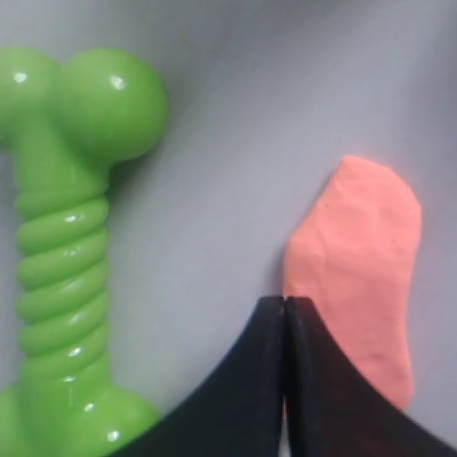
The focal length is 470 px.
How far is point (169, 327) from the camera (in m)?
0.155
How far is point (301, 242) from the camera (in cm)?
13.5
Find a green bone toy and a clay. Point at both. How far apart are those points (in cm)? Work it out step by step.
Green bone toy: at (75, 118), depth: about 12.1 cm
Clay: at (350, 252), depth: about 13.0 cm
Offset in the image plane: about 8.0 cm
Depth offset = 13.0 - 12.1 = 0.9 cm
Total distance = sqrt(offset in the image plane^2 + depth offset^2) = sqrt(8.0^2 + 0.9^2) = 8.1 cm
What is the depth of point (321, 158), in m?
0.141
